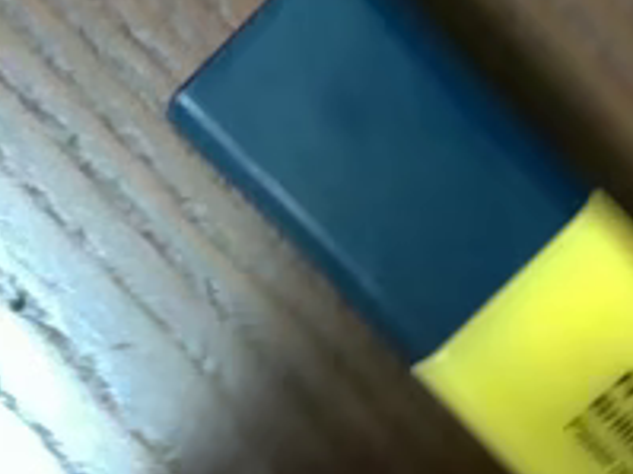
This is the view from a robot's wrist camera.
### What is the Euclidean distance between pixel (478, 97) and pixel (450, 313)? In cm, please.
That's roughly 2.0cm.

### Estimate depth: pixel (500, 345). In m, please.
I'd estimate 0.094m.

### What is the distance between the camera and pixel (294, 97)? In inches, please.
Roughly 3.7in.

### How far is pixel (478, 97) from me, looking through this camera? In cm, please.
I'd say 9.4cm.

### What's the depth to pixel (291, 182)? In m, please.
I'd estimate 0.095m.

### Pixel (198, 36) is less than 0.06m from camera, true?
no

